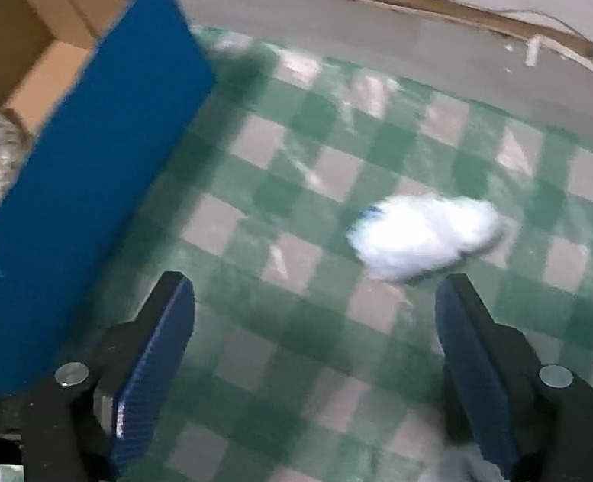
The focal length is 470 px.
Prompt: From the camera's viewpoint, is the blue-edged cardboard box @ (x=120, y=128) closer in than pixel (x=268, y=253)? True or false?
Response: True.

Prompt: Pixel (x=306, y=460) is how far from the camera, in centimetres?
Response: 26.9

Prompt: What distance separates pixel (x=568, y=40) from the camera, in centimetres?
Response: 74.4

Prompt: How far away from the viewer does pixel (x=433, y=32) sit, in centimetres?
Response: 80.7

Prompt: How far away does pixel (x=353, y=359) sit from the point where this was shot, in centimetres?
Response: 29.0

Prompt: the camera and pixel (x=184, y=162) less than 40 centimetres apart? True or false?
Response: True.

